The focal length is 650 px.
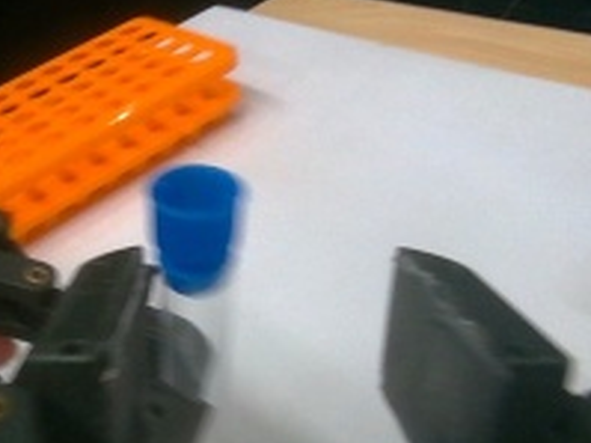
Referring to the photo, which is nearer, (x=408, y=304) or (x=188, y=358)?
(x=408, y=304)

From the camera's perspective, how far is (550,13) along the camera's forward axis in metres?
1.548

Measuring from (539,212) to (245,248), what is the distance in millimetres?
143

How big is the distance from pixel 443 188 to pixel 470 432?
0.281 meters

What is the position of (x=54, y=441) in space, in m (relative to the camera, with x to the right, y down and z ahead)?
(-0.029, 0.026, 0.072)

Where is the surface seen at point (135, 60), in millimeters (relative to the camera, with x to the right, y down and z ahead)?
(-110, -109, 436)

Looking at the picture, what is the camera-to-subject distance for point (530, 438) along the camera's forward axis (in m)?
0.075

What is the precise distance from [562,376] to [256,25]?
0.523 m

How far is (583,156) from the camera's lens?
1.166ft

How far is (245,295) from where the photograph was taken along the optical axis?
31.1 cm

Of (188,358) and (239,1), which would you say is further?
(239,1)

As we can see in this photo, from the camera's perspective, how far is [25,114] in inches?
15.70

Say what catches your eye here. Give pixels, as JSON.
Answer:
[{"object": "tube", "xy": [194, 227]}]

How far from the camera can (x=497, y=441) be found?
7.5cm

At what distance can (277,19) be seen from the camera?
0.564 meters

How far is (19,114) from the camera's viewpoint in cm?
39.9

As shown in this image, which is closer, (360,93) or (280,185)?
(280,185)

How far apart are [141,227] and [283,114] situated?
0.430 feet
